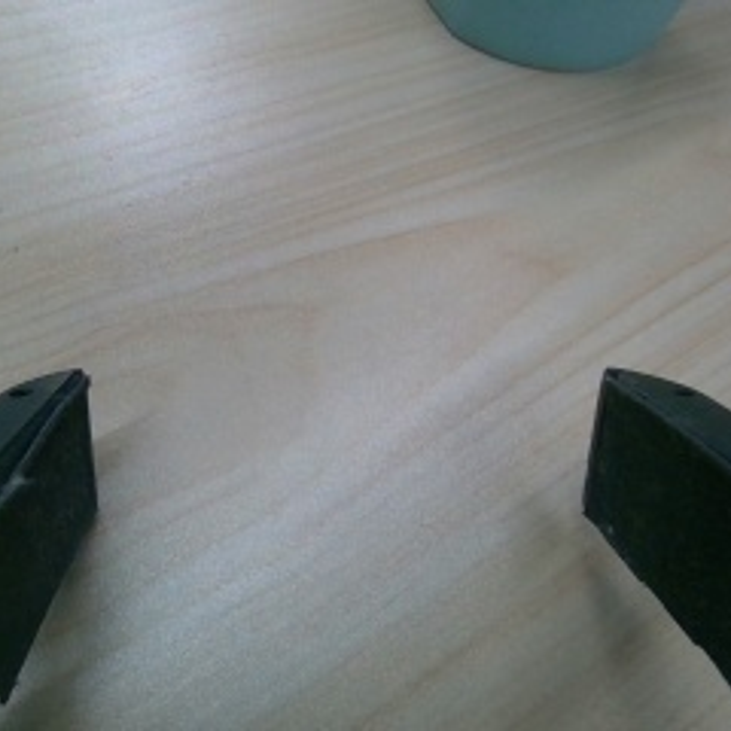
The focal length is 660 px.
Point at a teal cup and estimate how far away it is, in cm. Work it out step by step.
Pixel: (549, 35)
Edge pixels: (455, 35), (659, 35)
Size in pixels = 659 - 455 = 204 px
Actual size ≈ 5.1 cm
Depth = focal length * actual size / size in pixels = 660 * 5.1 / 204 = 16.5 cm
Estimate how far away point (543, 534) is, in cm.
10.7
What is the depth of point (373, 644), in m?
0.096
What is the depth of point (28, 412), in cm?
7.6
